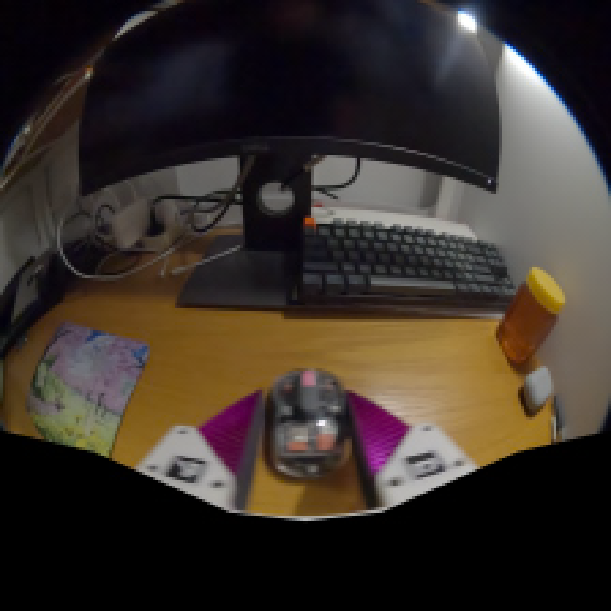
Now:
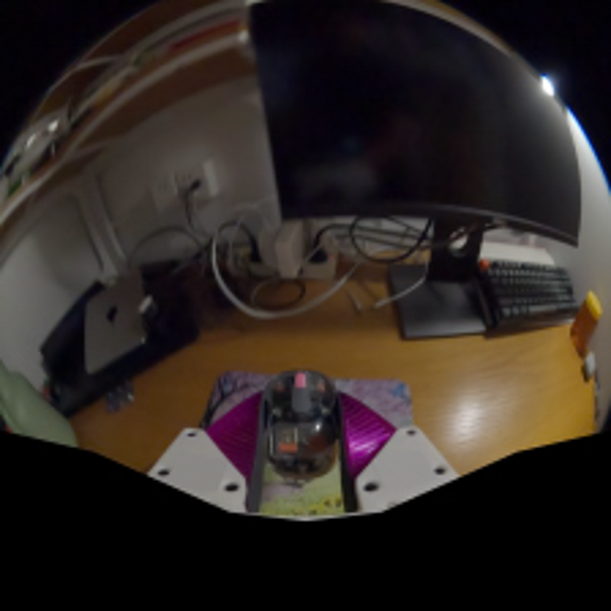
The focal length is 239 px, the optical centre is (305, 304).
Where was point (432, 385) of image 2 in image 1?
[173, 357]
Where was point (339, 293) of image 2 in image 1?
[159, 262]
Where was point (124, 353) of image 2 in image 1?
[26, 306]
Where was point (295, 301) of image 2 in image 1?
[126, 270]
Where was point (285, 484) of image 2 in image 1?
[55, 406]
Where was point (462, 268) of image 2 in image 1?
[286, 233]
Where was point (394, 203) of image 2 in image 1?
[135, 162]
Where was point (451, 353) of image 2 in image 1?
[220, 326]
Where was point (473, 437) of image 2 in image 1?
hidden
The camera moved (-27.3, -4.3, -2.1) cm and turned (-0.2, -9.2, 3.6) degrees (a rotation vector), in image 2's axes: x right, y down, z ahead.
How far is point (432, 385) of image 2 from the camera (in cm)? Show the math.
In image 1: (173, 357)
Lens distortion: too large to triangulate
Depth by eye ≈ 27.3 cm
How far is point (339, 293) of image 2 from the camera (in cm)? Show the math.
In image 1: (159, 262)
Lens distortion: too large to triangulate
Depth by eye ≈ 43.7 cm
